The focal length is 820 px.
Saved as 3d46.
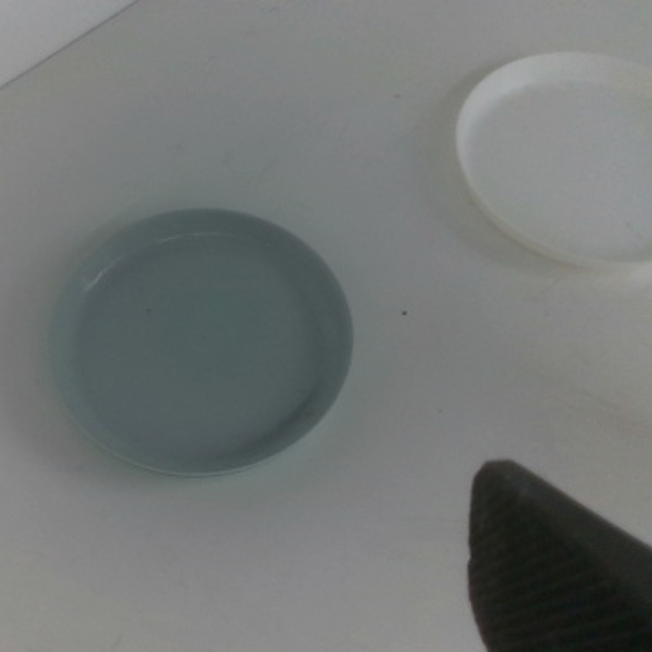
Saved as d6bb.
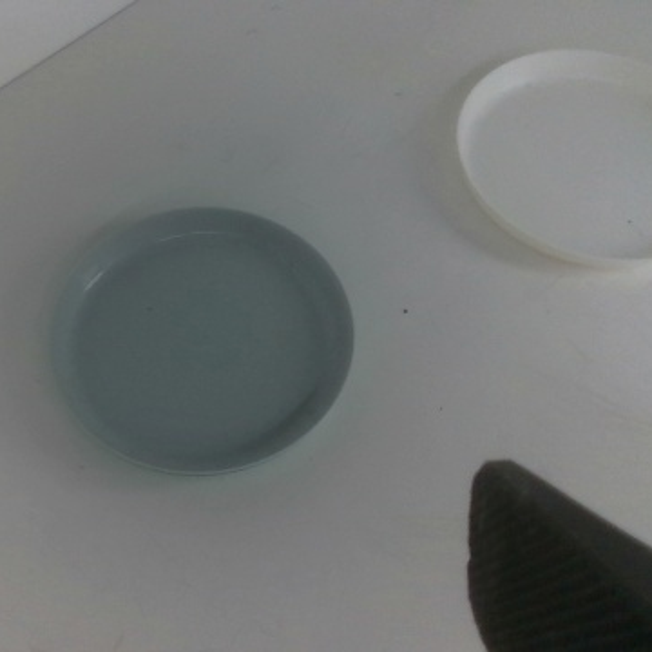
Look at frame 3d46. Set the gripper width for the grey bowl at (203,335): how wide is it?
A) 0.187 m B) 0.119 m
A) 0.187 m

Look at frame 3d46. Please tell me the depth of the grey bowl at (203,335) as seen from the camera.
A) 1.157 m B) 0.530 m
B) 0.530 m

